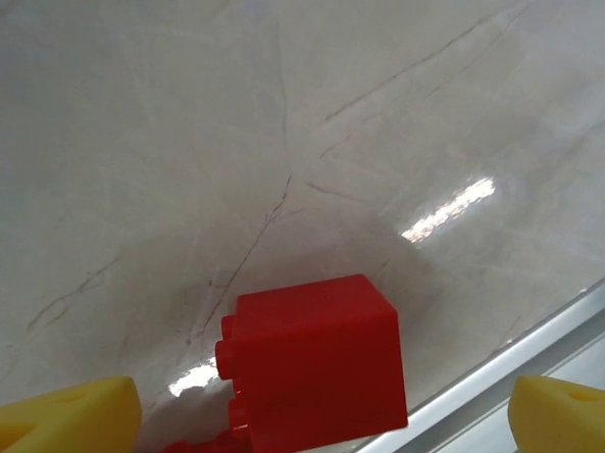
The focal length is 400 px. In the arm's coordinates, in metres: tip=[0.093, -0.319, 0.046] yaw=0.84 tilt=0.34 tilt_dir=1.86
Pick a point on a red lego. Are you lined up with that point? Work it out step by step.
Red lego: pixel (309, 352)
Spot straight below the gripper: (324, 397)
Offset right in the picture ≈ -0.003 m
Offset up in the picture ≈ 0.011 m
Picture right, in the arm's axes = (cos(yaw), sin(yaw)) = (cos(0.84), sin(0.84)) = (0.667, 0.745)
Picture up, in the arm's axes = (-sin(yaw), cos(yaw)) = (-0.745, 0.667)
Move = offset right · picture right + offset up · picture up = -0.003 · (0.667, 0.745) + 0.011 · (-0.745, 0.667) = (-0.010, 0.005) m
New position = tip + move = (0.093, -0.319) + (-0.010, 0.005) = (0.083, -0.314) m
Distance to move = √((-0.010)² + 0.005²) = 0.011 m
Lined up (within 0.02 m)? 0.011 < 0.02, so yes
